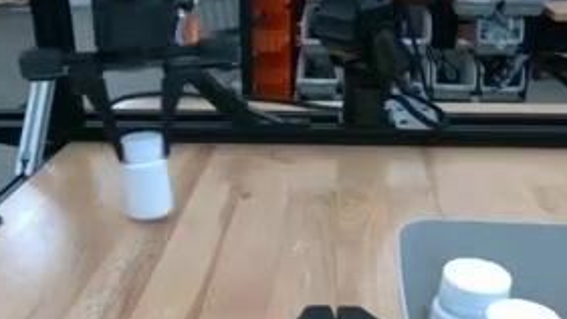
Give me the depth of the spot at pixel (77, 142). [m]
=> 0.738 meters.
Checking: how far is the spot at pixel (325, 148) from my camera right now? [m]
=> 0.720 meters.
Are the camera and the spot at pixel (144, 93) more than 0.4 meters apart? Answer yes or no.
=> Yes.
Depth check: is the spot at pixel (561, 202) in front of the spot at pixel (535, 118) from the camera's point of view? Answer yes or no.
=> Yes.
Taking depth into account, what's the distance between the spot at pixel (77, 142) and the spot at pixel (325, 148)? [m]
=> 0.279 meters.
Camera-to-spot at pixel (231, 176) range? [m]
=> 0.645 meters.
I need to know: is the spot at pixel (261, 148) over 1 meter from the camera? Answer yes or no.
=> No.
